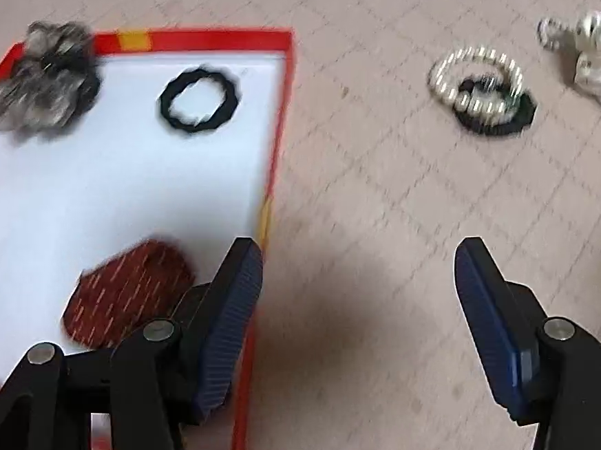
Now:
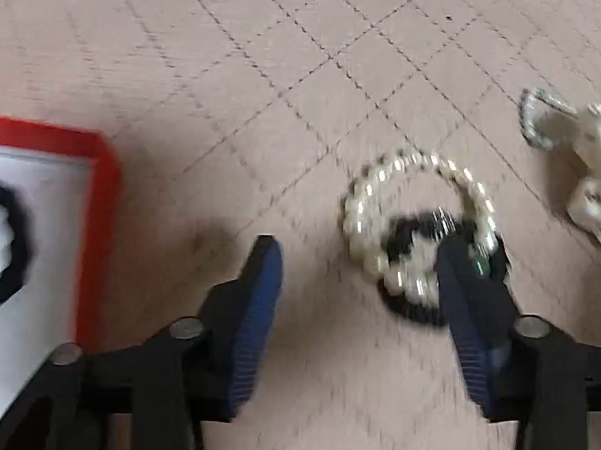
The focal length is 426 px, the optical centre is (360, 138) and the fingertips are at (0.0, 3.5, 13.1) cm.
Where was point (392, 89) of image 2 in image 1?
[454, 20]
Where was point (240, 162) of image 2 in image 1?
[368, 55]
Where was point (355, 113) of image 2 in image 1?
[433, 32]
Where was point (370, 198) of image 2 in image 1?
[444, 71]
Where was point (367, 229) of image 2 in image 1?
[445, 85]
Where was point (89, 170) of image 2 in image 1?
[280, 57]
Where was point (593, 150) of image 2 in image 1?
[581, 38]
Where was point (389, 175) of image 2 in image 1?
[455, 60]
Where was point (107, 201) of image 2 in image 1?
[290, 75]
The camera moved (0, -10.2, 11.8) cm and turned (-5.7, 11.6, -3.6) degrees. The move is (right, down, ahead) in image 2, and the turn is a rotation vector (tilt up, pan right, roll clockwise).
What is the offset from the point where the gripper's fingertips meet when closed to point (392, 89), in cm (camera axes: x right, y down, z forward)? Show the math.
Match in image 1: (454, 20)
Lens distortion: too large to triangulate
Estimated depth ≈ 21.1 cm
Right of the camera = (x − centre x) × depth ÷ focal length = (392 − 360) × 21.1 ÷ 426 = 1.6 cm
Down from the camera = (y − centre y) × depth ÷ focal length = (89 − 138) × 21.1 ÷ 426 = -2.4 cm
Offset = (right, down, depth) − fingertips = (1.6, -2.4, 21.1) − (0.0, 3.5, 13.1) = (1.6, -5.9, 8.0) cm
Would the fingertips close on that exact spot? no
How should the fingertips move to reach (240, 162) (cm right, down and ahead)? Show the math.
Match in image 1: (368, 55)
Lens distortion: small
With the camera's turn undone = (368, 55) rotated by (5.7, -11.6, 3.6) degrees = (287, 6)
Shift in y = 6 − 162 = -156 px
Pixels from centre = 6 − 138 = -132 px
Depth = (focal length × move down − pixels from centre × move ahead) ÷ shift = (426 × (-10.2) − (-132) × 11.8) ÷ (-156) = (-4345.2 − (-1557.6)) ÷ (-156) = -2787.6 ÷ (-156) = 17.9 cm
Right of the camera ≈ -5.2 cm
Down from the camera ≈ 1.0 cm
Offset = (right, down, depth) − fingertips = (-5.2, 1.0, 17.9) − (0.0, 3.5, 13.1) = (-5.2, -2.5, 4.8) cm
Would the fingertips close on that exact spot? no
